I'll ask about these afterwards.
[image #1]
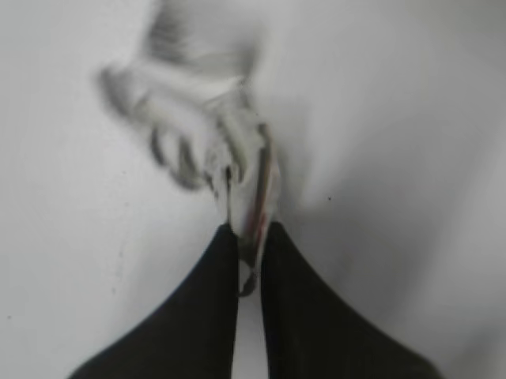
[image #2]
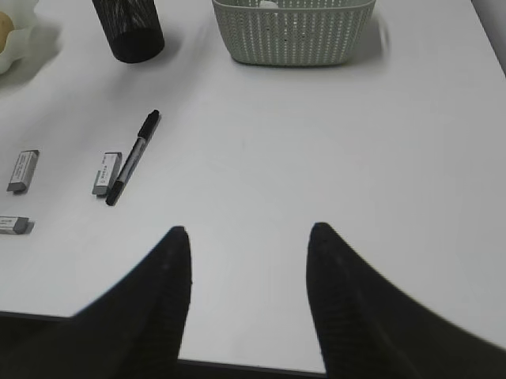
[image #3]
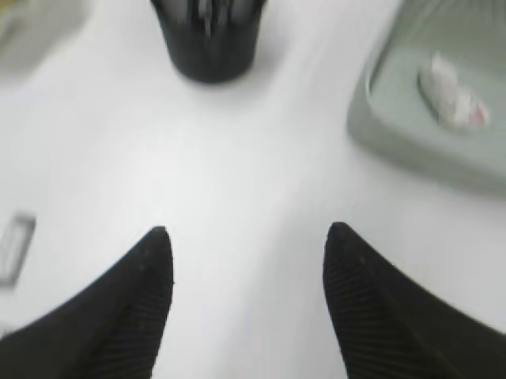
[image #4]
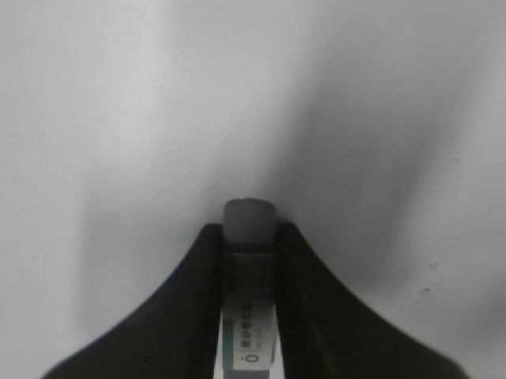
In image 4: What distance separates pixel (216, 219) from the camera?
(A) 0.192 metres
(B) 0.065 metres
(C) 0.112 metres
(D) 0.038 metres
C
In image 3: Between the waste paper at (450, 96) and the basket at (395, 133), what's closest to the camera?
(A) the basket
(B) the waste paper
A
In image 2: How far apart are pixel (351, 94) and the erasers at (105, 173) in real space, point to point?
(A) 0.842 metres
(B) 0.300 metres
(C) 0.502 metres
B
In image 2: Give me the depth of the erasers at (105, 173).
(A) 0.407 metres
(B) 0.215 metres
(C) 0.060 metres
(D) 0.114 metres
A
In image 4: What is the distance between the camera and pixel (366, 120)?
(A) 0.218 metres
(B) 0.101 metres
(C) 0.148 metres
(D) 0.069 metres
B
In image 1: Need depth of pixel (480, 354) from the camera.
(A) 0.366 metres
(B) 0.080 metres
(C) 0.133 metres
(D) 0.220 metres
C
